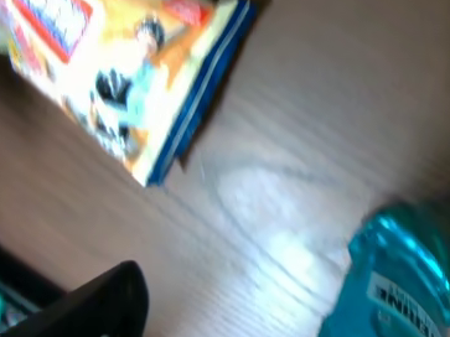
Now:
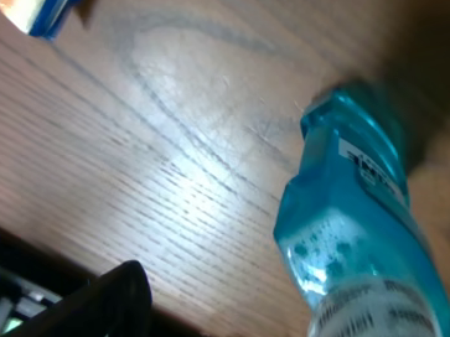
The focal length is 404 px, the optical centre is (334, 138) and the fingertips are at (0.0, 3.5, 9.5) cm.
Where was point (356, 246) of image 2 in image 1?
out of view
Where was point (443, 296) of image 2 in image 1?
out of view
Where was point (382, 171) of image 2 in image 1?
[411, 299]
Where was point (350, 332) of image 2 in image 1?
out of view
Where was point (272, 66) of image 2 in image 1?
[325, 194]
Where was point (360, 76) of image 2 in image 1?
[401, 198]
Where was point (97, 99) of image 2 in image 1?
[193, 226]
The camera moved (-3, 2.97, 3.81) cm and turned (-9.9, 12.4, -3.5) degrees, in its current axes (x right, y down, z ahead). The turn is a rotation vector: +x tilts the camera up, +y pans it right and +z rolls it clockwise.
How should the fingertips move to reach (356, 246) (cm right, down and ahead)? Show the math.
Same point in image 1: out of view, so can't triangulate
Depth by eye ≈ 10.9 cm
Right of the camera = (x - centre x) * depth / focal length = (356 - 334) * 10.9 / 404 = 0.6 cm
Down from the camera = (y - centre y) * depth / focal length = (246 - 138) * 10.9 / 404 = 2.9 cm
From the fingertips = (right, down, depth) - fingertips = (0.6, 2.9, 10.9) - (0.0, 3.5, 9.5) = (0.6, -0.6, 1.4) cm
Between the fingers? no
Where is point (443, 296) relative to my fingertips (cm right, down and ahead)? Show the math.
Same point in image 1: out of view, so can't triangulate
Depth by eye ≈ 12.0 cm
Right of the camera = (x - centre x) * depth / focal length = (443 - 334) * 12.0 / 404 = 3.2 cm
Down from the camera = (y - centre y) * depth / focal length = (296 - 138) * 12.0 / 404 = 4.7 cm
From the fingertips = (right, down, depth) - fingertips = (3.2, 4.7, 12.0) - (0.0, 3.5, 9.5) = (3.2, 1.2, 2.5) cm
Between the fingers? no
